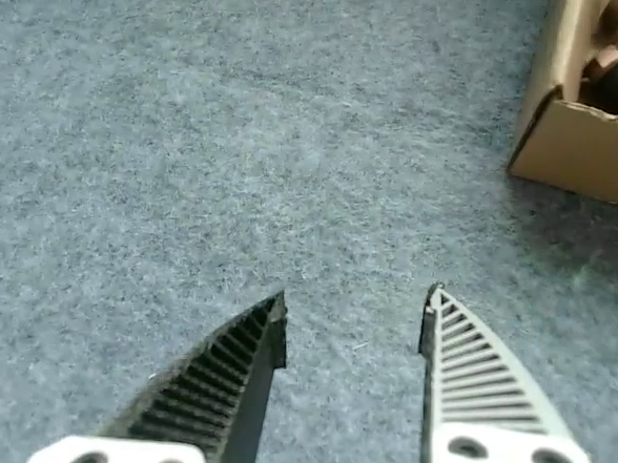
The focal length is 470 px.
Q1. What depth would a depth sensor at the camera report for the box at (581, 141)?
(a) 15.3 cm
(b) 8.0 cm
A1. a

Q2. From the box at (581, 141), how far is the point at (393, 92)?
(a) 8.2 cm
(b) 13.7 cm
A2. a

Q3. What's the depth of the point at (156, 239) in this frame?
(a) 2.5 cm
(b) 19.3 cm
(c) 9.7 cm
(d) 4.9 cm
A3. b

